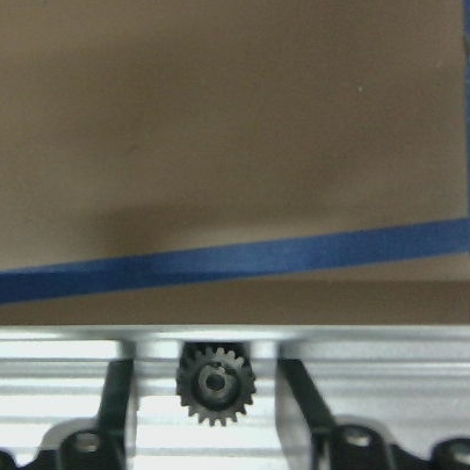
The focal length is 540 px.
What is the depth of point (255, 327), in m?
0.142
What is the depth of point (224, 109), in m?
0.145
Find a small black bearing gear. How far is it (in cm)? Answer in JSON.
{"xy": [215, 378], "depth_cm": 14.6}
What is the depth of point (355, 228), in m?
0.148
